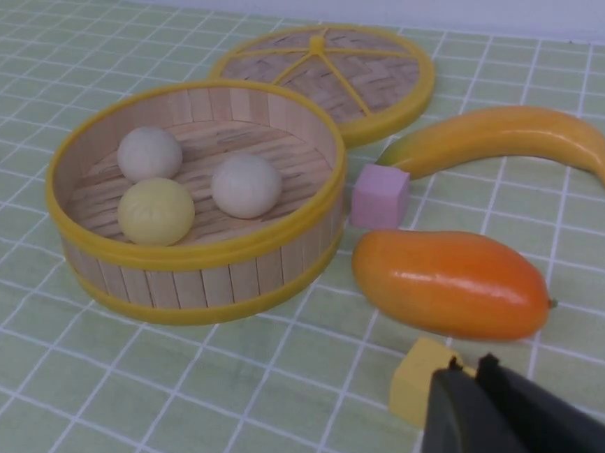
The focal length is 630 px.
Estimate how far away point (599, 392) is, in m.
0.359
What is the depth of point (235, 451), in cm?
35.9
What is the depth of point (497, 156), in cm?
52.6
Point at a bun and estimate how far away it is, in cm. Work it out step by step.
Pixel: (149, 153)
Opposite edges: (117, 157), (181, 149)
Apparent size = √((181 - 117)² + (157 - 149)²) = 64 px
Real size ≈ 5.1 cm
Depth = focal length × real size / apparent size = 630 × 5.1 / 64 = 50.2 cm
